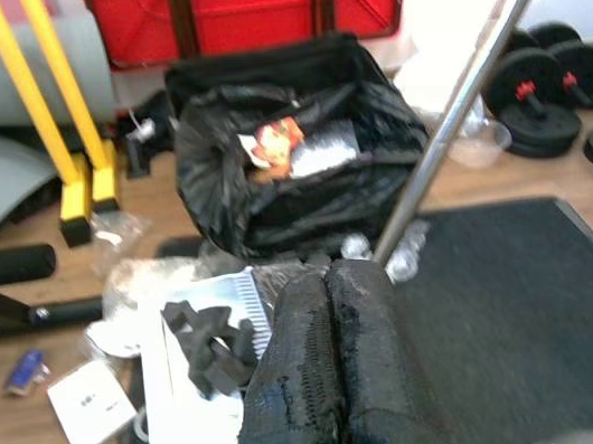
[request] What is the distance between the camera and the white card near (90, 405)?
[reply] 734 millimeters.
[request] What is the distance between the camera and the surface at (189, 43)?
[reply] 1210 millimeters.
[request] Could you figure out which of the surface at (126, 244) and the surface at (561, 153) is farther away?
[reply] The surface at (561, 153).
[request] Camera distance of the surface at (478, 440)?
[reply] 676 millimeters.
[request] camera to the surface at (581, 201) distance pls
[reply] 1052 millimeters.
